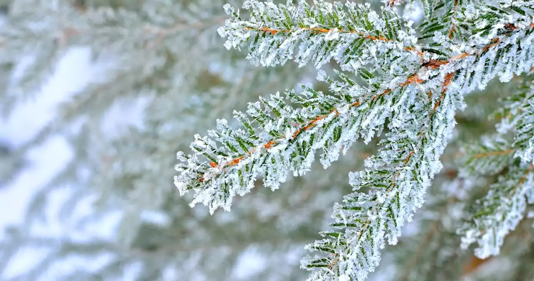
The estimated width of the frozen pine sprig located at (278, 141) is 39 millimeters.
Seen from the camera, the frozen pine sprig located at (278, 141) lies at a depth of 271 millimeters.
